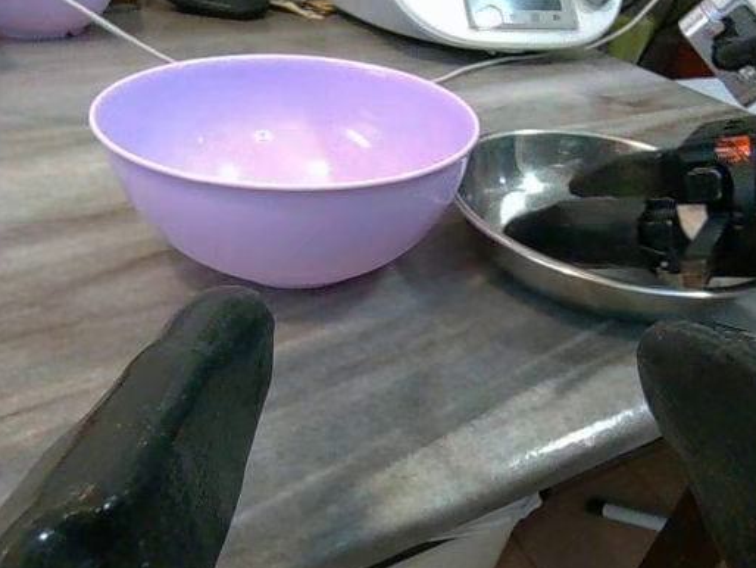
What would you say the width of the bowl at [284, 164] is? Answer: About 0.118m.
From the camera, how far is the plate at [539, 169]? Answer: About 0.323m.
